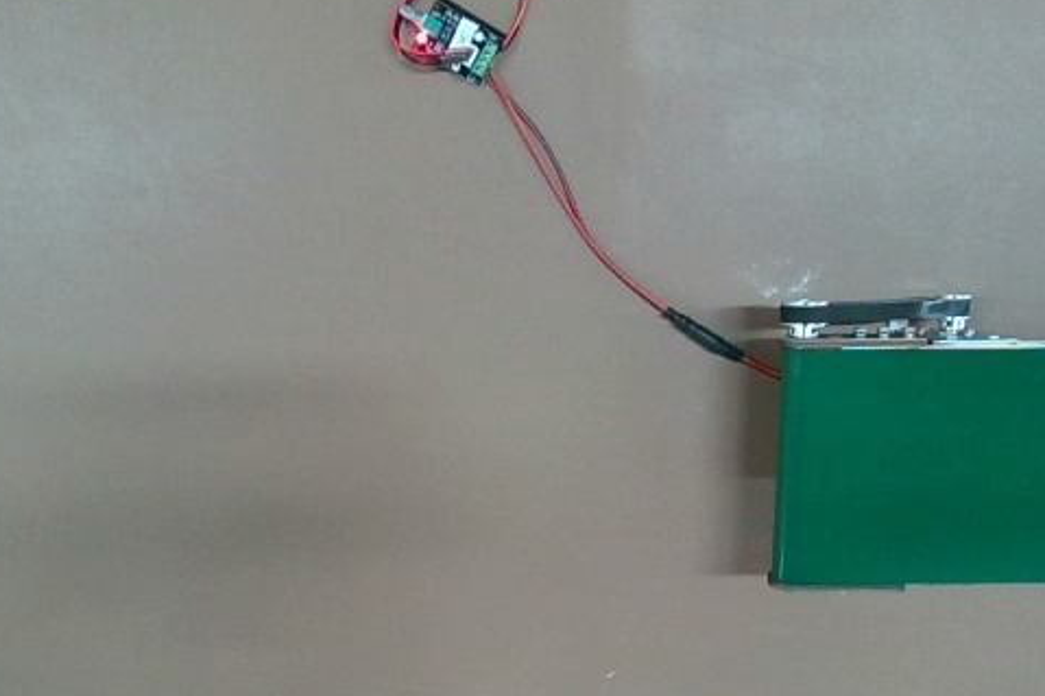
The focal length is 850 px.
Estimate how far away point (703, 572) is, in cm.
60.0
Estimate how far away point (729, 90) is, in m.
0.529
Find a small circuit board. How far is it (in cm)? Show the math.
Location: (452, 31)
Edges: (426, 17), (493, 62)
Size in the image = √((493 − 426)² + (62 − 17)²) = 81 px
Actual size ≈ 4.9 cm
Distance = focal length × actual size / size in the image = 850 × 4.9 / 81 = 51.4 cm
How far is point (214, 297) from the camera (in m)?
0.571
